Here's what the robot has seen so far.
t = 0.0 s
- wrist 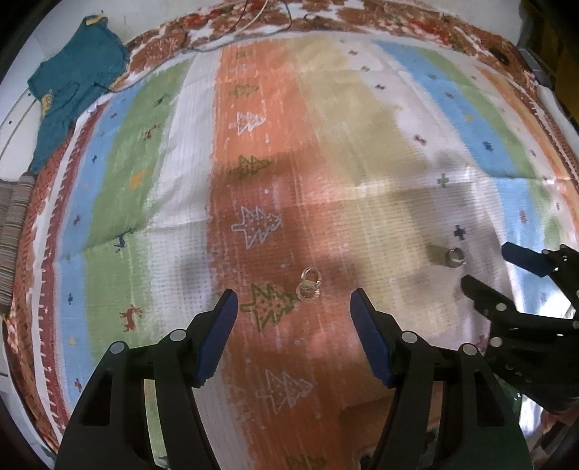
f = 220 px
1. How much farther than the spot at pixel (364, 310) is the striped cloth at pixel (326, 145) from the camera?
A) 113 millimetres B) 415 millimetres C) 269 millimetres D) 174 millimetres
A)
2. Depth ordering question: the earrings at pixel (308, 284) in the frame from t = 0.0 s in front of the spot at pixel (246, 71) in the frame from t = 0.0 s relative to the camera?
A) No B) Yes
B)
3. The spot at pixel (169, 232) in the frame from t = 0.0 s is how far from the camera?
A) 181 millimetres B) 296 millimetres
A)
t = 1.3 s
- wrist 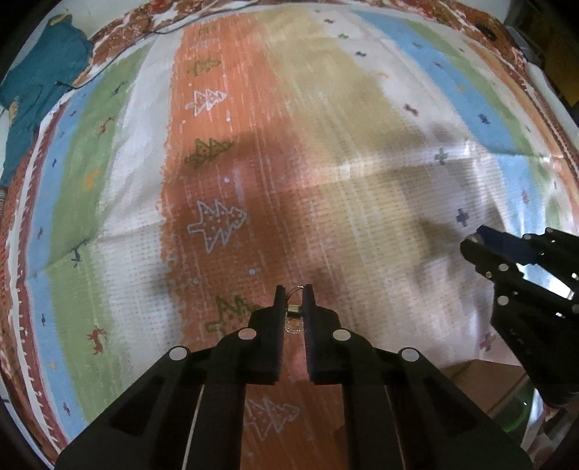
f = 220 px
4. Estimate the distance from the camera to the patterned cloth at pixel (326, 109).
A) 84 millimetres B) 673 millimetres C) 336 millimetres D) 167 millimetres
D)
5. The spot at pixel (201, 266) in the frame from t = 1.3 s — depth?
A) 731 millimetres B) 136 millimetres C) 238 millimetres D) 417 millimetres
B)
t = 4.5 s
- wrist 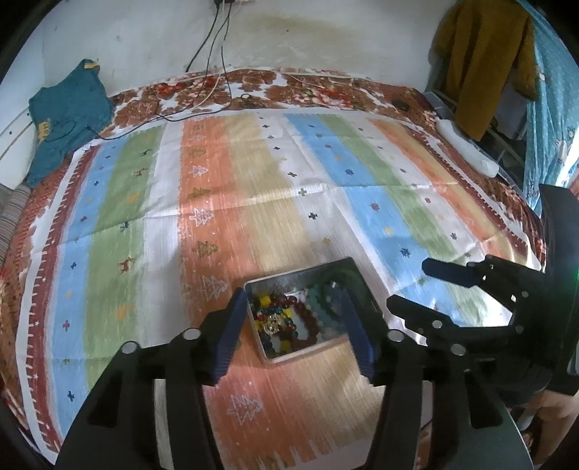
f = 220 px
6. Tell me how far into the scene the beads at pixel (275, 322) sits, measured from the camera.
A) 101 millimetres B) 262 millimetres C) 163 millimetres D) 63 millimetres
B)
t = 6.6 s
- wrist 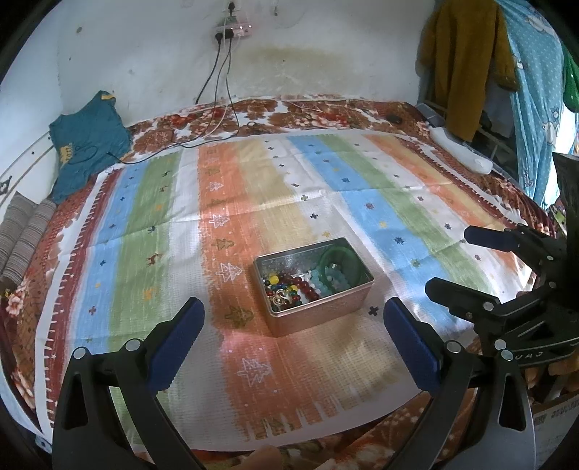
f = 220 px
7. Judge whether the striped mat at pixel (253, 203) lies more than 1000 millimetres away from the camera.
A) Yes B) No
B)
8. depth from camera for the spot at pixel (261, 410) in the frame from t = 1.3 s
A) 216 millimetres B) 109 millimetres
B)
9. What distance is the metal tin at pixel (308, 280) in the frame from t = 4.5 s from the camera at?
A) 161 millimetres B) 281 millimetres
B)
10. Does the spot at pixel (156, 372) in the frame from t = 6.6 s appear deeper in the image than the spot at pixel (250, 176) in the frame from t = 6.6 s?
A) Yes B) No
B)
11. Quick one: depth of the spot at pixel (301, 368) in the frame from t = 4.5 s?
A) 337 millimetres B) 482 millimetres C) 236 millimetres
C)
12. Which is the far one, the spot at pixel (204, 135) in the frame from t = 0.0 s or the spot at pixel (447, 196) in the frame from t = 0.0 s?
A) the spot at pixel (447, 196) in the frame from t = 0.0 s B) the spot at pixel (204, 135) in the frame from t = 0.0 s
B)
